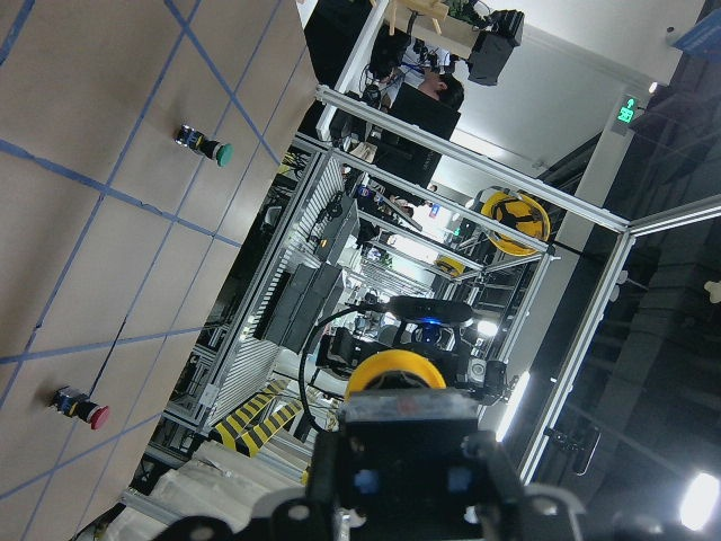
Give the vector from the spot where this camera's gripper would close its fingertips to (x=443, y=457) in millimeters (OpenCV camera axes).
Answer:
(9, -8, -20)

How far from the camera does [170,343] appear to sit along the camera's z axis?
3.900ft

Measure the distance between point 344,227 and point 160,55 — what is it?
1985mm

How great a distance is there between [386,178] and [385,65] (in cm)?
64.7

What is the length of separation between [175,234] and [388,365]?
0.846 metres

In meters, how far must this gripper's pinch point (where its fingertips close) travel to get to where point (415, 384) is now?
0.027

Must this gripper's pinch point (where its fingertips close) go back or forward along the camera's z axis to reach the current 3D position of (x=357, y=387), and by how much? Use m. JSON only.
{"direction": "forward", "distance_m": 0.029}

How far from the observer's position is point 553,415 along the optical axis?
1.414 m

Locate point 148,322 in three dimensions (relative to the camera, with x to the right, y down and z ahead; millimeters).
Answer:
(-417, 98, 1013)

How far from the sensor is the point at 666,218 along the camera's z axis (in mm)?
1202

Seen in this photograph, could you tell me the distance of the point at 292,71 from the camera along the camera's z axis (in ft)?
3.836

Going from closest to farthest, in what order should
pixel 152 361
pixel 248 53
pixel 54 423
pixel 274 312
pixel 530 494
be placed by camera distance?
pixel 530 494
pixel 54 423
pixel 248 53
pixel 152 361
pixel 274 312

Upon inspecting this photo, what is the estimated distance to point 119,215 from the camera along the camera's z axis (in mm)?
742

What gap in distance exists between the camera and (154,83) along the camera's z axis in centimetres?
68.1

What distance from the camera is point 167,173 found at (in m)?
0.821

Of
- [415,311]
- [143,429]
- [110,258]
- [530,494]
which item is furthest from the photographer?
[143,429]

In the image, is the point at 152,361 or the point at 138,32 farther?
the point at 152,361

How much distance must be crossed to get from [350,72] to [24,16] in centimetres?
168.1

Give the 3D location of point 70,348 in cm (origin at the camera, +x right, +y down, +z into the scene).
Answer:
(-43.5, 11.3, 77.4)

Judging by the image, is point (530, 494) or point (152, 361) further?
point (152, 361)

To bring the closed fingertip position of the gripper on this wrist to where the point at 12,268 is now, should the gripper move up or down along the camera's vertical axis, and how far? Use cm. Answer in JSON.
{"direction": "up", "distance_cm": 6.2}

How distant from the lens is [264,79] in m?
1.031

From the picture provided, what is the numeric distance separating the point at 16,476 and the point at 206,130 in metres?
0.615

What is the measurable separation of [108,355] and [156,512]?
674 millimetres

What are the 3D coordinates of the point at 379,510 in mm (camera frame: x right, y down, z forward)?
(4, 62, 136)

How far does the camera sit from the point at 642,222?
1.287 meters

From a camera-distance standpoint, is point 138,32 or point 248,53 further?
point 248,53
